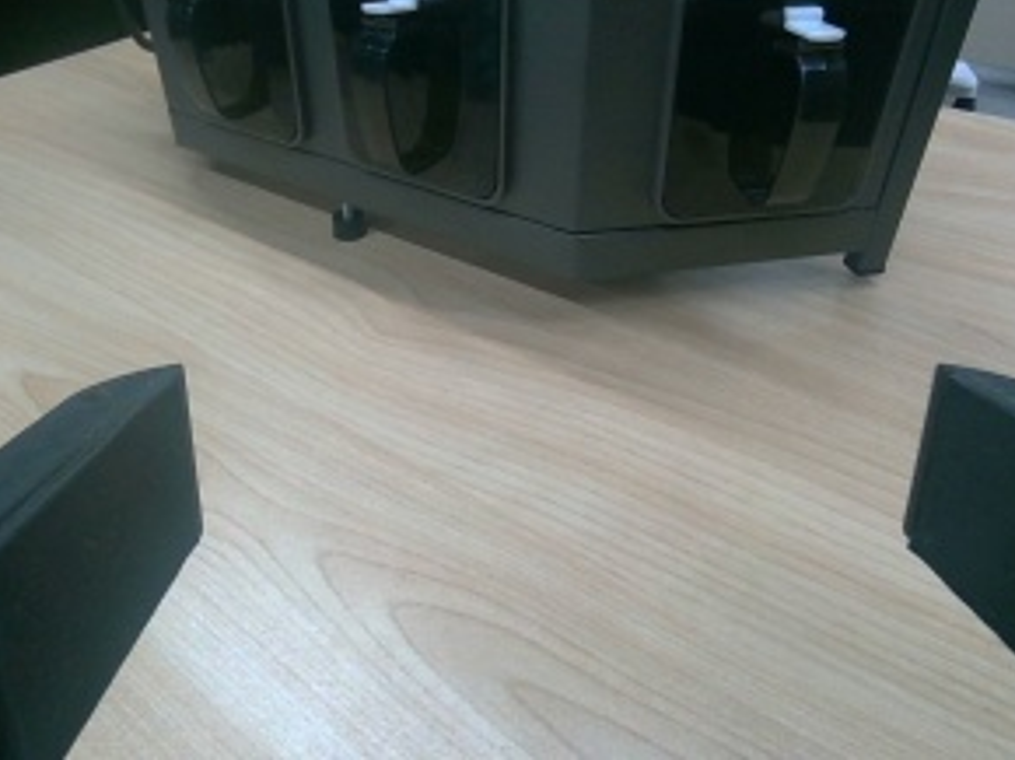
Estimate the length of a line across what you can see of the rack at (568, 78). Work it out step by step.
Real size ≈ 36.4 cm
Opposite edges: (166, 99), (943, 99)
Apparent size = 943 - 166 = 777 px
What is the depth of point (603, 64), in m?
0.24
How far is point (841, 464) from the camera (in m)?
0.24
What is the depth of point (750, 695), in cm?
18.1
